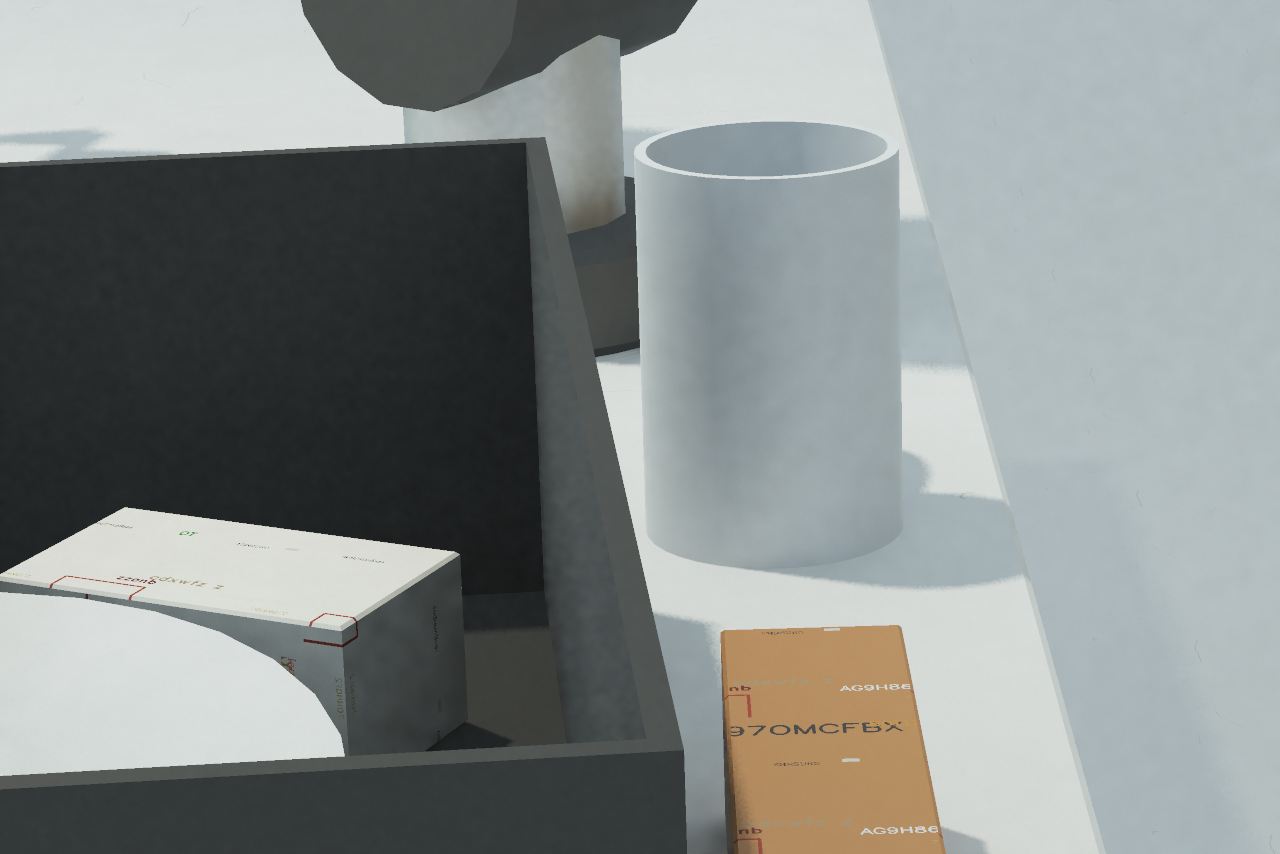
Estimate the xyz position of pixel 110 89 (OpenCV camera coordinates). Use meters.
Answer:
(-0.225, -0.143, 1.563)

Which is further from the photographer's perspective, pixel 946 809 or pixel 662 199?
pixel 662 199

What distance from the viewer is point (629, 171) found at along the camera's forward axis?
1390 mm

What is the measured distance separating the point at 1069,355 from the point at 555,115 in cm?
223.3

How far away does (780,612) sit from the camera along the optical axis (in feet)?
3.039

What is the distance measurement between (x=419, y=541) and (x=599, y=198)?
258mm

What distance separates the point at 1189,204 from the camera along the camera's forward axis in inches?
152.05

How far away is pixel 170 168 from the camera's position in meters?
0.899

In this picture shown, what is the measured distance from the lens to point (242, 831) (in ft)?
1.725

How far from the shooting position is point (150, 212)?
901mm

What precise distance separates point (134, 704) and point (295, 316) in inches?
6.36

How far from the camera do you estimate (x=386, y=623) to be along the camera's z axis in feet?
2.669

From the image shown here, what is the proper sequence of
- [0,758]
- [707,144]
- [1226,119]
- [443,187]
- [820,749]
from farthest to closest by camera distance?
[1226,119]
[707,144]
[443,187]
[0,758]
[820,749]

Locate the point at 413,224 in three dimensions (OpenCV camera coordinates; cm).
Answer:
(-5.6, -5.0, 90.7)

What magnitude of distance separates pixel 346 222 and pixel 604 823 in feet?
1.302

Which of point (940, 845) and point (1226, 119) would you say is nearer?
point (940, 845)

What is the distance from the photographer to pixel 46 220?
900 millimetres

